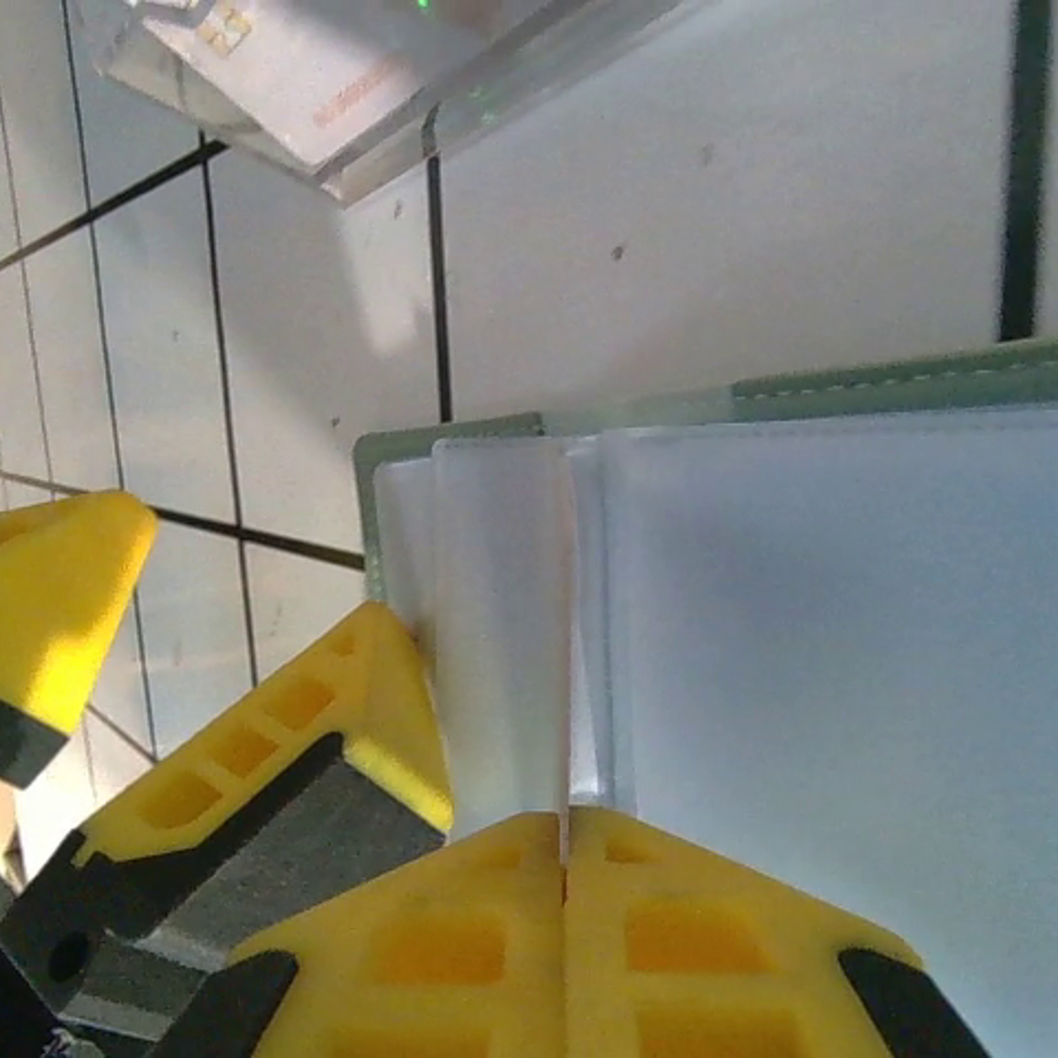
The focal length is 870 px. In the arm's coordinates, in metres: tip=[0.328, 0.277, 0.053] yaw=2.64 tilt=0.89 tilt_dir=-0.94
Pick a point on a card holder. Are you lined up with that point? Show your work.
Card holder: pixel (873, 642)
Spot straight below the gripper: (741, 776)
Error right in the image ≈ 0.018 m
Error up in the image ≈ 0.021 m
Image right, in the arm's axes = (cos(yaw), sin(yaw)) = (cos(2.64), sin(2.64)) = (-0.877, 0.481)
Image up, in the arm's axes = (-sin(yaw), cos(yaw)) = (-0.481, -0.877)
Move = error right * image right + error up * image up = 0.018 * (-0.877, 0.481) + 0.021 * (-0.481, -0.877) = (-0.026, -0.010) m
New position = tip + move = (0.328, 0.277) + (-0.026, -0.010) = (0.302, 0.267) m
Length of the move = sqrt((-0.026)^2 + (-0.010)^2) = 0.028 m
Lined up (within 0.02 m)? 0.028 >= 0.02, so no
